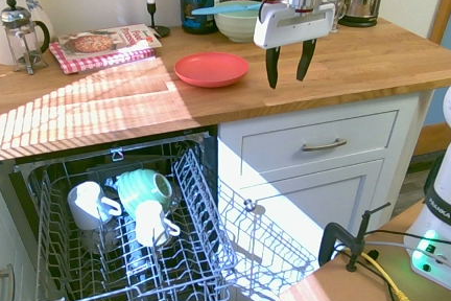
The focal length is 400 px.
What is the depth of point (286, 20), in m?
0.797
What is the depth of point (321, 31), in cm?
86.6
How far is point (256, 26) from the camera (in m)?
0.792
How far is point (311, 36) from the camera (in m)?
0.856
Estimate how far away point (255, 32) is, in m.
0.799
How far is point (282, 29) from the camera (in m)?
0.800
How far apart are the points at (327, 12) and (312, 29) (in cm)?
4.7
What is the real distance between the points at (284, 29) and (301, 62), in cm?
12.8
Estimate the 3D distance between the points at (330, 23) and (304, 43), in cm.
6.6
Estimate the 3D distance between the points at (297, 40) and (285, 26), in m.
0.050
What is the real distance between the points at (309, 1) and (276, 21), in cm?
7.2
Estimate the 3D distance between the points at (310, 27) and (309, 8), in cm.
5.2
